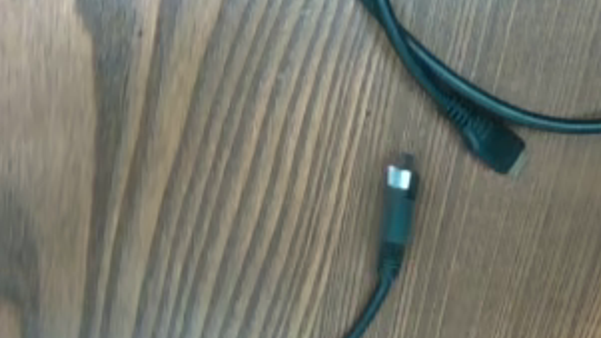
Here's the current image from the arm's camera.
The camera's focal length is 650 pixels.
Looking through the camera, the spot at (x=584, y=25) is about 0.24 m away.
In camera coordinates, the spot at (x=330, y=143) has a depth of 0.25 m.
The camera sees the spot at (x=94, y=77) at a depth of 0.23 m.
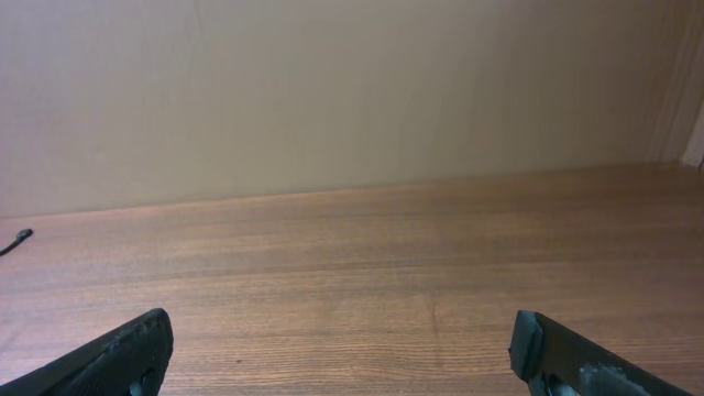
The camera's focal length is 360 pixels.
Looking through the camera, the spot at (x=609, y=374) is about 0.06 m away.
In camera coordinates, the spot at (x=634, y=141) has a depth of 0.59 m.
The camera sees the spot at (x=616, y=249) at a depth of 0.40 m.
